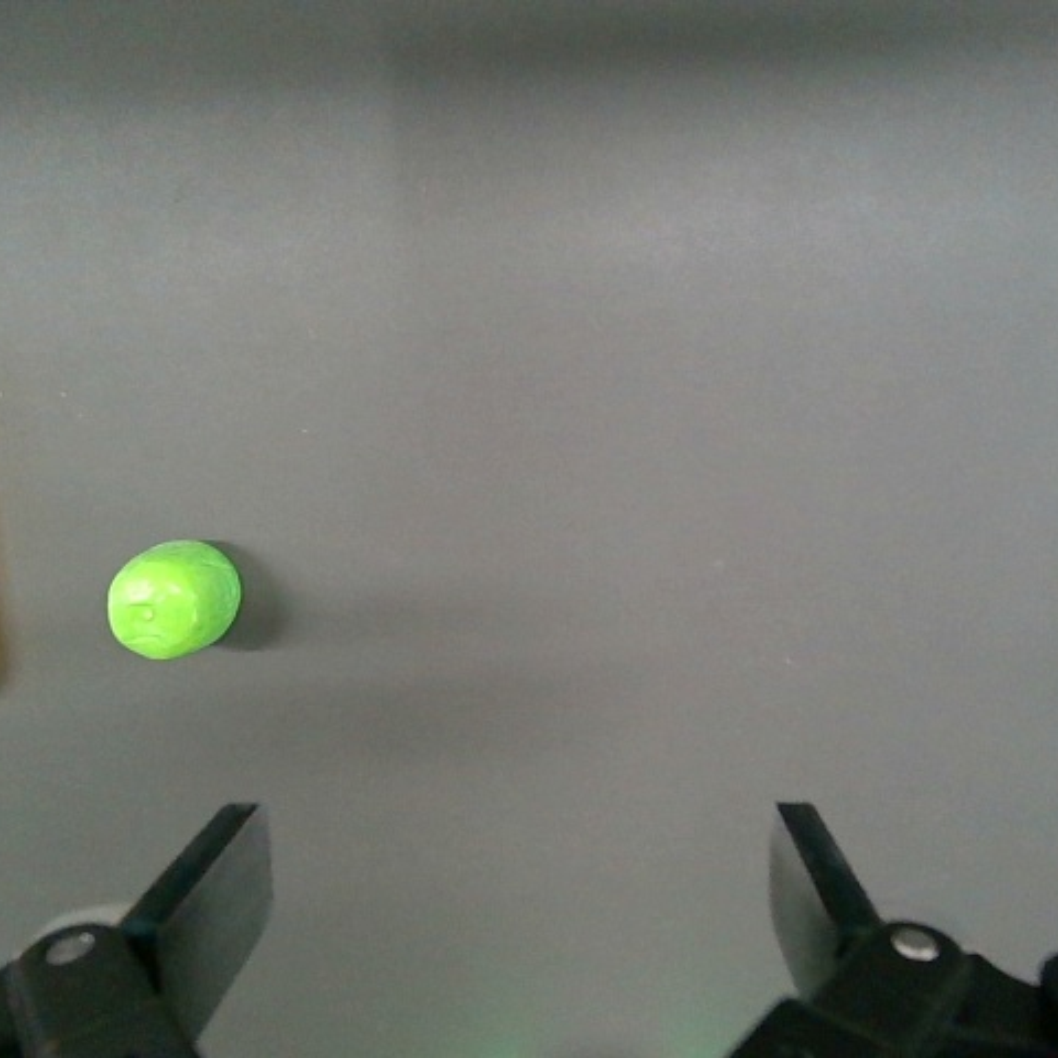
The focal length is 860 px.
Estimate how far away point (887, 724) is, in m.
0.603
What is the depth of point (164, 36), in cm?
52.4
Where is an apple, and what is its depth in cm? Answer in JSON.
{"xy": [173, 602], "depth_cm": 53.1}
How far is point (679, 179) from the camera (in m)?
0.533
